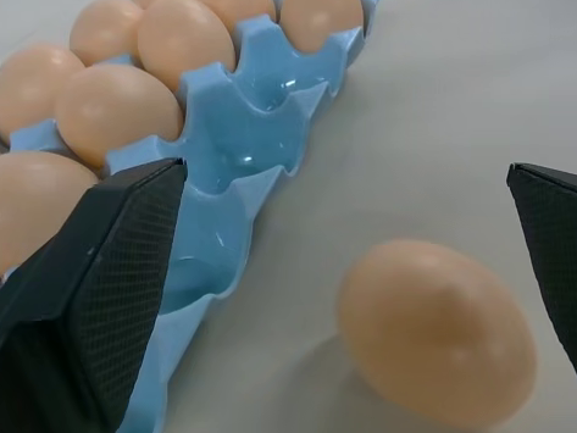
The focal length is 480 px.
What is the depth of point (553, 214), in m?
0.086
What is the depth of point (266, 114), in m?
0.184
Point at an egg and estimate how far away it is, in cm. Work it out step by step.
Location: (434, 333)
Edges: (405, 406), (472, 260)
Size in the image = sqrt((472 - 405)^2 + (406 - 260)^2) = 161 px
True size ≈ 3.9 cm
Distance = focal length * true size / size in the image = 480 * 3.9 / 161 = 11.6 cm
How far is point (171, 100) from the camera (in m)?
0.177
